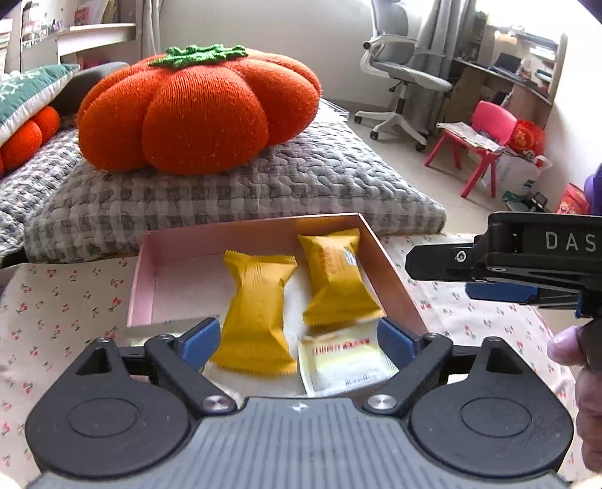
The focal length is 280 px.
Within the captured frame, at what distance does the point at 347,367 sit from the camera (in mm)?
220

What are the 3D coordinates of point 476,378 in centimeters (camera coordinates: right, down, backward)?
(5.0, 3.4, -6.2)

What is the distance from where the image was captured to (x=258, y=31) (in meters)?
1.468

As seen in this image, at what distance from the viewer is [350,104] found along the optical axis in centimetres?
198.6

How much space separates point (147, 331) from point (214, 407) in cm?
16.2

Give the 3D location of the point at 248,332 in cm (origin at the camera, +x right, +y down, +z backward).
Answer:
(-3.9, 6.1, -21.5)

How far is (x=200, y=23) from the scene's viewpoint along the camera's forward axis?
132.6cm

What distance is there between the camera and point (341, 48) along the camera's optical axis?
1.653 metres

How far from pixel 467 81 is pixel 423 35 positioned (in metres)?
0.487

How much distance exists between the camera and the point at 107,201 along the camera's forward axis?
27.7 centimetres

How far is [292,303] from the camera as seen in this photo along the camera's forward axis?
285 millimetres

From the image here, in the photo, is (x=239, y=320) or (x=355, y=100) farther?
(x=355, y=100)

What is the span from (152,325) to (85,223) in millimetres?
188

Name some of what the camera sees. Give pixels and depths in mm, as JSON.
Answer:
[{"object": "shallow pink cardboard box", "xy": [145, 278], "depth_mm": 250}, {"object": "grey checked quilted cushion", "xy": [263, 181], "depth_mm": 334}, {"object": "knitted orange pumpkin pillow", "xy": [199, 109], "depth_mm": 241}, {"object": "cherry-print cloth", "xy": [68, 301], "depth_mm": 243}]

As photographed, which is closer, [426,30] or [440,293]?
[440,293]

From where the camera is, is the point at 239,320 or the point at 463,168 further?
the point at 463,168

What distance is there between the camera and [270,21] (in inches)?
56.33

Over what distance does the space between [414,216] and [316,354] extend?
0.871 ft
